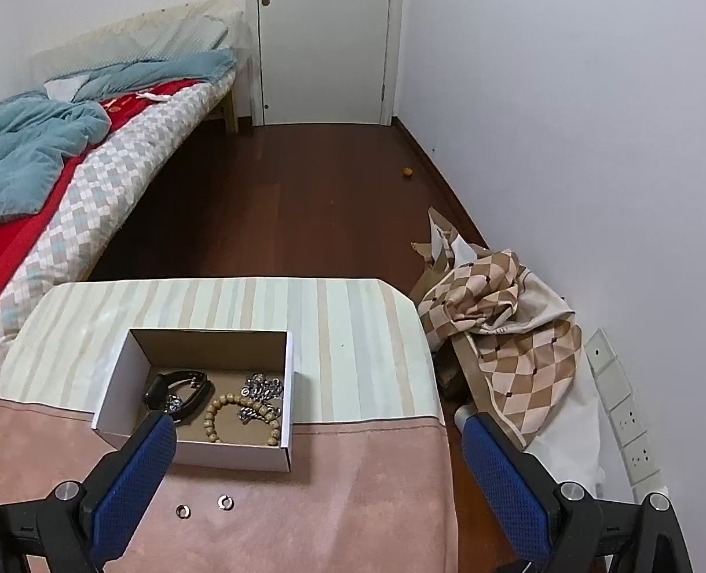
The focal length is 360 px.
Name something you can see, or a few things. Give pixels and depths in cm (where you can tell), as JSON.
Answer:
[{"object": "silver chain", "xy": [262, 386]}, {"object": "white cardboard box", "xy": [200, 451], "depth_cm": 26.1}, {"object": "pink mat", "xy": [262, 545], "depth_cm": 24.9}, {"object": "wooden bead bracelet", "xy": [239, 418]}, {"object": "striped cloth", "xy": [228, 308], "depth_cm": 44.7}, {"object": "black band", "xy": [176, 386]}]

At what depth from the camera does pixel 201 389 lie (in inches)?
13.50

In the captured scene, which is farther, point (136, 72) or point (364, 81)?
point (364, 81)

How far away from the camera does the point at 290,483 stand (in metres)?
0.298

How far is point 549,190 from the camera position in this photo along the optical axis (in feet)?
2.812

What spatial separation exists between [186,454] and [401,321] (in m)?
0.293

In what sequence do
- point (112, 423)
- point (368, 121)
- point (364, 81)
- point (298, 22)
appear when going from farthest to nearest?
point (368, 121) → point (364, 81) → point (298, 22) → point (112, 423)

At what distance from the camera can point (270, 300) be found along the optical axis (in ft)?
1.524

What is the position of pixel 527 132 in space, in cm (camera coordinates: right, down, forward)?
(53.4, -47.0, 91.4)

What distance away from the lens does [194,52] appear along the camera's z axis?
1.594 meters

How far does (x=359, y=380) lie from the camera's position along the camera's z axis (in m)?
0.389

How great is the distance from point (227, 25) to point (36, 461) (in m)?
2.204

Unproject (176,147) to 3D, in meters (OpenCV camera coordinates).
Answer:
(-0.590, -0.490, 1.052)

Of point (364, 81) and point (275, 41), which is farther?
point (364, 81)

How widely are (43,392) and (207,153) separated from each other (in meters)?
1.856

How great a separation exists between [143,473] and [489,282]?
770mm

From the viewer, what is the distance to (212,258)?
1.204m

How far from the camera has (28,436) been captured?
0.267m
